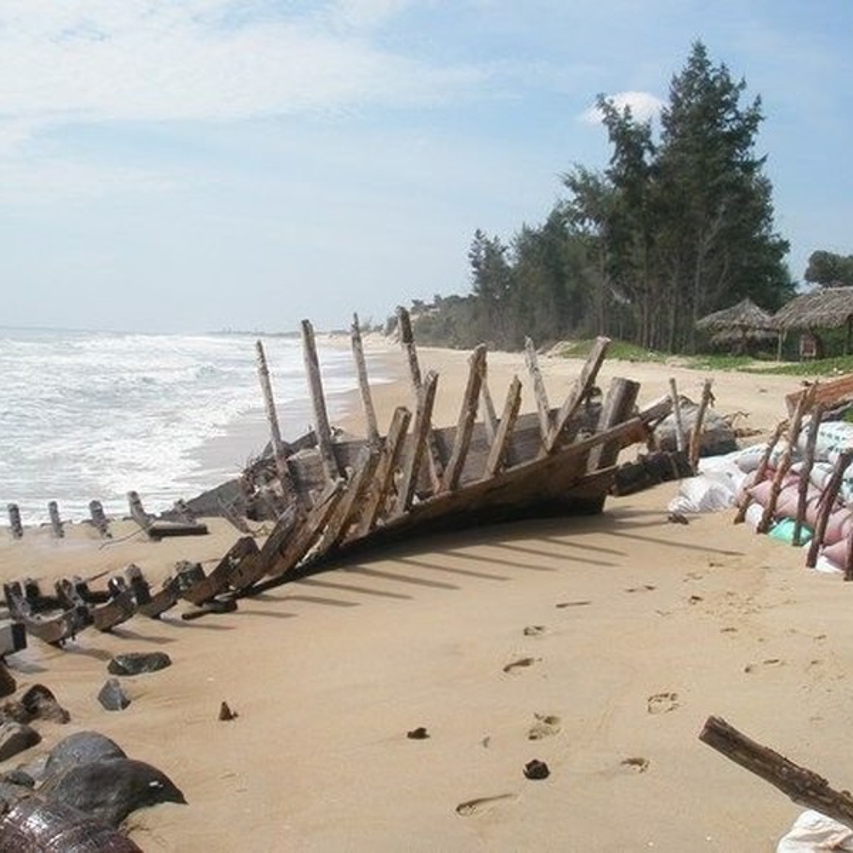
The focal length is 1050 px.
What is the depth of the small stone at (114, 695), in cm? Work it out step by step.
Endpoints: (96, 698), (130, 698)
Real size: about 20.7 cm
Size in the image = 130 - 96 = 34 px
Depth = focal length * real size / size in the image = 1050 * 20.7 / 34 = 639.3 cm
